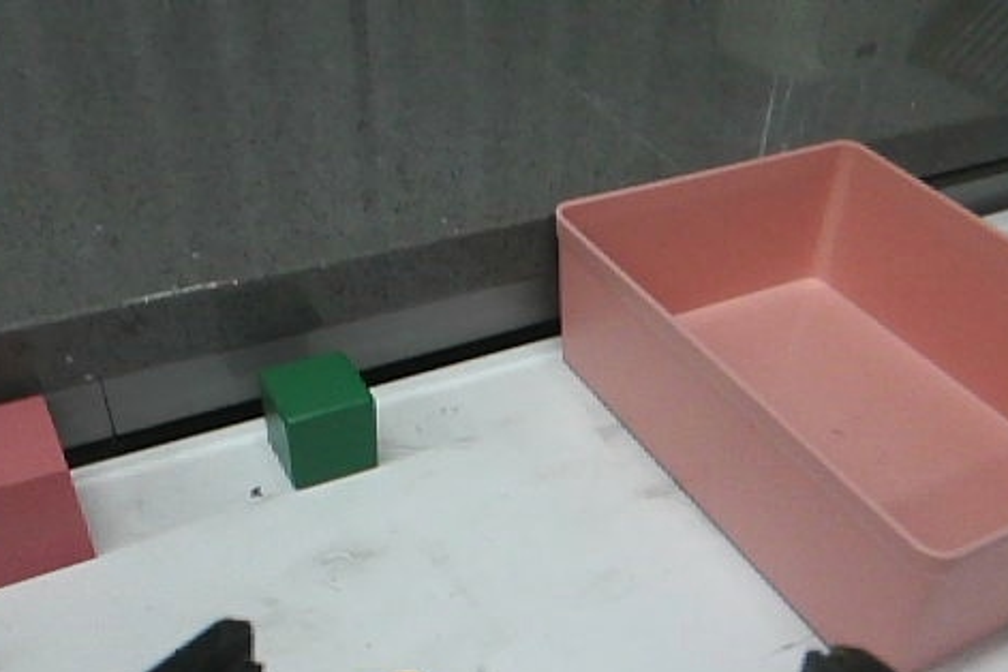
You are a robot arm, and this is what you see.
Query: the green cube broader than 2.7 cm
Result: yep
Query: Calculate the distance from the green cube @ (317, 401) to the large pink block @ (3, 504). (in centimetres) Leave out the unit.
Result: 15.3
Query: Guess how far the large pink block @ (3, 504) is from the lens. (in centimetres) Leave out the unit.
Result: 47.9
